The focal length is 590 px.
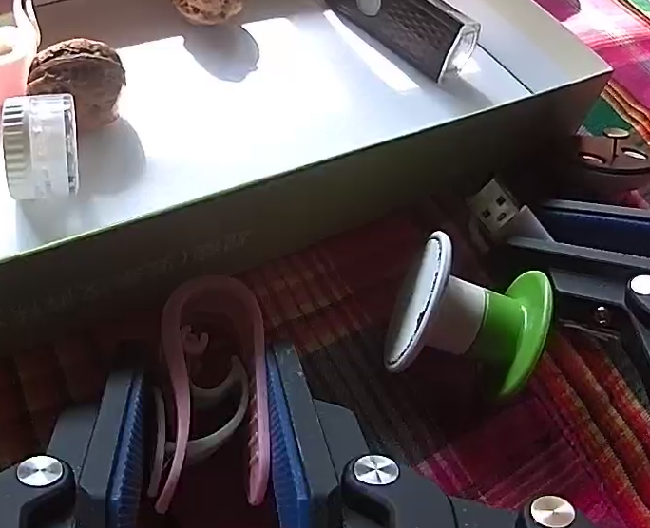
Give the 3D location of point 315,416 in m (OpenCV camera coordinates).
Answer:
(-0.001, 0.026, 0.097)

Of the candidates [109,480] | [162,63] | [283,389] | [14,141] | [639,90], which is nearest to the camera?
[109,480]

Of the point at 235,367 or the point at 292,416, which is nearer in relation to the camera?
the point at 292,416

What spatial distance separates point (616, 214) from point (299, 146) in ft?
0.325

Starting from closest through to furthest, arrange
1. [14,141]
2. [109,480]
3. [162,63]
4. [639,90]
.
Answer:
[109,480] → [14,141] → [162,63] → [639,90]

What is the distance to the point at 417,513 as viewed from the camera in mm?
75

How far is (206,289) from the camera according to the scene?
126mm

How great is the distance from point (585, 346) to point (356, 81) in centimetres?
12.2

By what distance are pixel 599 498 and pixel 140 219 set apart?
0.443ft

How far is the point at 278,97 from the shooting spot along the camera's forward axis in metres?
0.193

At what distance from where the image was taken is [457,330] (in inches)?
5.05

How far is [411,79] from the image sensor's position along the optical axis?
218mm

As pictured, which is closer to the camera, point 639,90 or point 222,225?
point 222,225

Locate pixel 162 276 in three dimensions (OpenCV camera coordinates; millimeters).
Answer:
(-36, 3, 128)

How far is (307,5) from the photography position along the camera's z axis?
0.767 feet

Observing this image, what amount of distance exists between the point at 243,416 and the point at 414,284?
5.0 cm

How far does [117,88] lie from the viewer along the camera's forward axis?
15.5cm

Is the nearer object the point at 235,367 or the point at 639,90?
the point at 235,367

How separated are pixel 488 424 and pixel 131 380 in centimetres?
9.0

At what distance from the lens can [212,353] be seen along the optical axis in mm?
130

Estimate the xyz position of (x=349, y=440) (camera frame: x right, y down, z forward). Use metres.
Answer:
(0.005, 0.028, 0.093)

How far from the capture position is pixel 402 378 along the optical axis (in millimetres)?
145

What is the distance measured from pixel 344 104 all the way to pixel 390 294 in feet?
0.250
